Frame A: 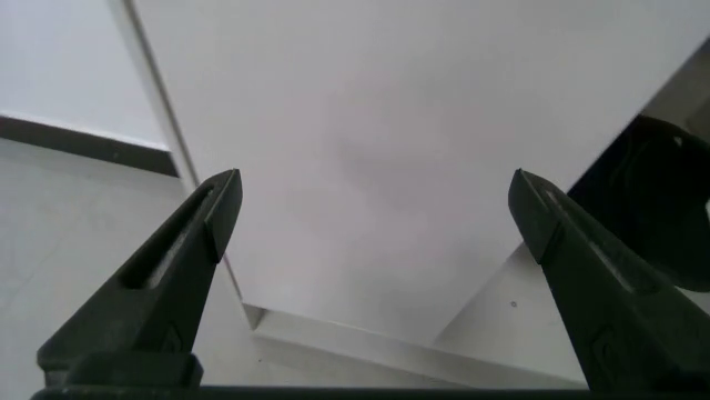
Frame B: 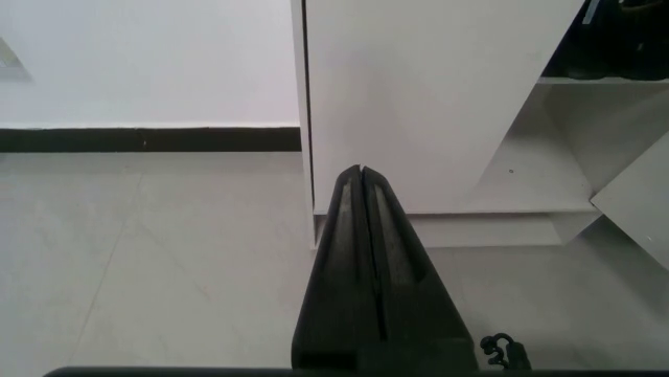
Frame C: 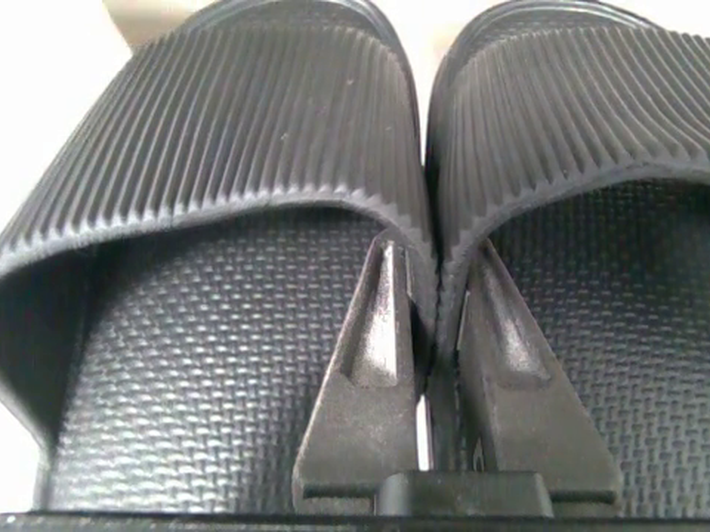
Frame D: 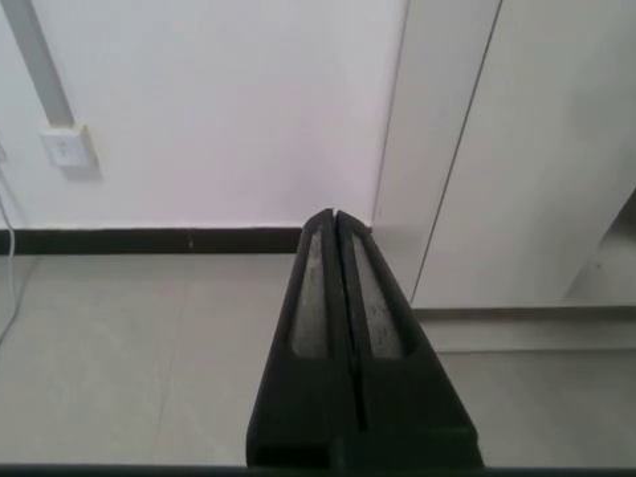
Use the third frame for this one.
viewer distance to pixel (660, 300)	4.7 inches.
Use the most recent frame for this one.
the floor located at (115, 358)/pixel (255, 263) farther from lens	Pixel (255, 263).
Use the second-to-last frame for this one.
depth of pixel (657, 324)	4.5 inches.
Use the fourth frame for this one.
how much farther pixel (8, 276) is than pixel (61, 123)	4.7 inches.
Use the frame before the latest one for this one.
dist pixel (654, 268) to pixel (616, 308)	0.7 inches.
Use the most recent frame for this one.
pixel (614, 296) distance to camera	24.4 inches.
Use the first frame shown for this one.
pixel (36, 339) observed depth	20.5 inches.
